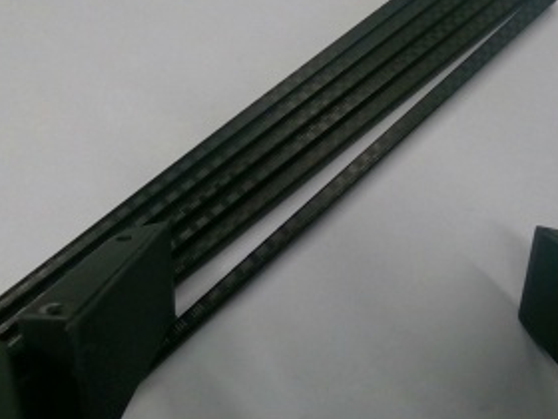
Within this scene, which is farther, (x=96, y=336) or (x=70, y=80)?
(x=70, y=80)

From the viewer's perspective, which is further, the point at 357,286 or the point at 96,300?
the point at 357,286

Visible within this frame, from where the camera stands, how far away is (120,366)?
6.9 centimetres

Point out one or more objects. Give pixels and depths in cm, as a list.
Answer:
- black rods [321,144]: 12.1 cm

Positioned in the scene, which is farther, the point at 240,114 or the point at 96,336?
the point at 240,114

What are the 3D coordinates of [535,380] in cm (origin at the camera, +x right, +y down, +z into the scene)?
(5.8, 3.8, 9.3)

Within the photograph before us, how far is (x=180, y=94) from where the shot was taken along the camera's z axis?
13.5 cm

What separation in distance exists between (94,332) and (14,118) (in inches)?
3.85

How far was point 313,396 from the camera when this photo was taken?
9.5 centimetres

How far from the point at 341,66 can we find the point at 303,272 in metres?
0.066

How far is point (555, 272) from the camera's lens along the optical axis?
0.076 metres

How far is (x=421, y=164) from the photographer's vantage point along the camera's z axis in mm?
120

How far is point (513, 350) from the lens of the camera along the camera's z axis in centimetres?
9.7

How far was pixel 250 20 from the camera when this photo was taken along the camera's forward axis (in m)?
0.148

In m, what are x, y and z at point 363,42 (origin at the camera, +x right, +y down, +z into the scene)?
(0.027, -0.053, 0.137)

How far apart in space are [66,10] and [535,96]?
6.22 inches

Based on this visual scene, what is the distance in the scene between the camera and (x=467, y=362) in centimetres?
9.6
